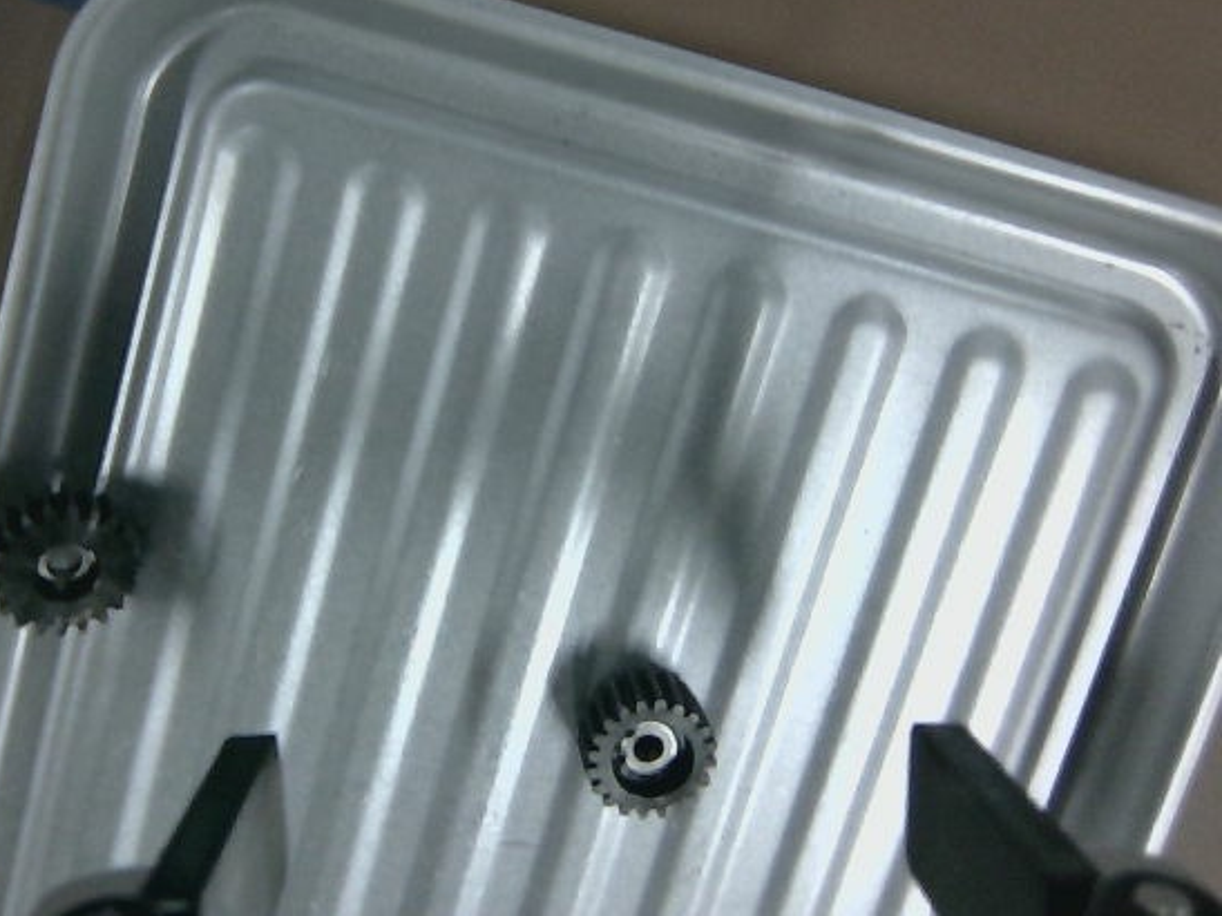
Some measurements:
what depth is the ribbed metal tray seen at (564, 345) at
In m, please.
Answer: 0.168 m, roughly.
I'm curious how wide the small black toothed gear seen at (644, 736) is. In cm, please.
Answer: The small black toothed gear seen at (644, 736): about 2.1 cm.
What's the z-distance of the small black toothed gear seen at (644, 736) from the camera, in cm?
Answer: Roughly 17.0 cm.
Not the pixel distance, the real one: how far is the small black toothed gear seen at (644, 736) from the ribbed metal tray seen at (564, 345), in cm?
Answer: 6.5 cm
